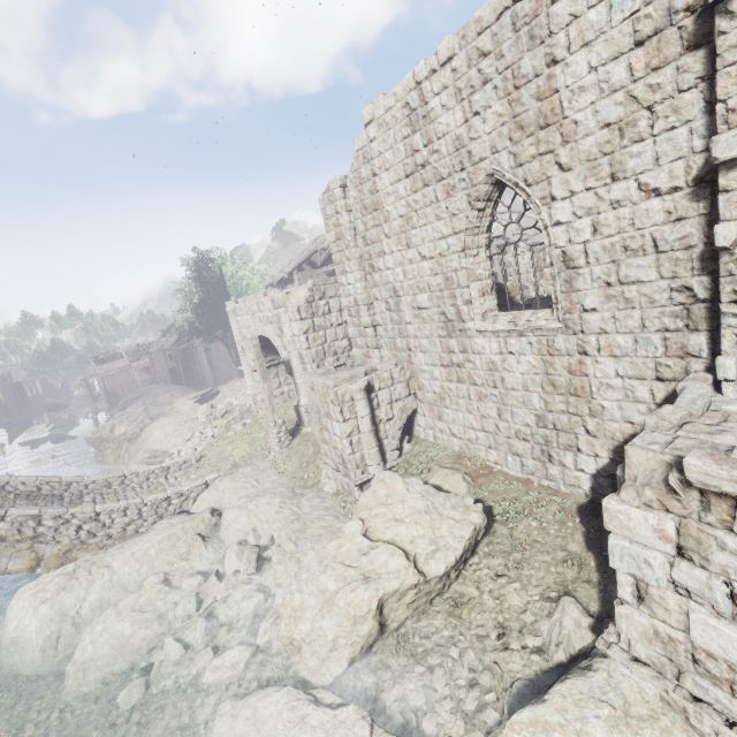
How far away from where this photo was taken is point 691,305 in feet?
18.3

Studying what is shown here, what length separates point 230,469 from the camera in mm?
16125

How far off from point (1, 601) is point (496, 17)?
2172 centimetres

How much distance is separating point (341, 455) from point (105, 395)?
67.1m

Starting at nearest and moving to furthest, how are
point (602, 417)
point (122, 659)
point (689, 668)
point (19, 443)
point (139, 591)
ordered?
point (689, 668), point (602, 417), point (122, 659), point (139, 591), point (19, 443)

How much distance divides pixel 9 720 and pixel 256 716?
687cm

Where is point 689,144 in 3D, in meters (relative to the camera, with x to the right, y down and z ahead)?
(4.45, -3.11, 5.11)

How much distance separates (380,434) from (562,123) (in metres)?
8.32

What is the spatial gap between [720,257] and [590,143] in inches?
105

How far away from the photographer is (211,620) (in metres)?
8.65

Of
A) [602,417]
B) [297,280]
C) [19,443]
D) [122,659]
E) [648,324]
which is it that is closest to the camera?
[648,324]

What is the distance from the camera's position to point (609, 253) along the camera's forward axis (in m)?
6.27

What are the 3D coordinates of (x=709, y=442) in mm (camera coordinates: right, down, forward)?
(3938, 857, 4250)

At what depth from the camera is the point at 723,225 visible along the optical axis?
4.75 m

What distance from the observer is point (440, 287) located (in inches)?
375

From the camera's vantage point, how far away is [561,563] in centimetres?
689

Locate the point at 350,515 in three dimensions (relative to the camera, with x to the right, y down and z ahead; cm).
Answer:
(-51, 419, 1051)

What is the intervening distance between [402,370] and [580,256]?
5.83 meters

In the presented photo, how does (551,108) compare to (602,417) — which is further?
(602,417)

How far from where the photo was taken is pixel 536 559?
7160 mm

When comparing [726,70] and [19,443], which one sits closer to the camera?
[726,70]

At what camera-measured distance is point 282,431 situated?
49.7 feet

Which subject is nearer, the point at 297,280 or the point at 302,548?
the point at 302,548
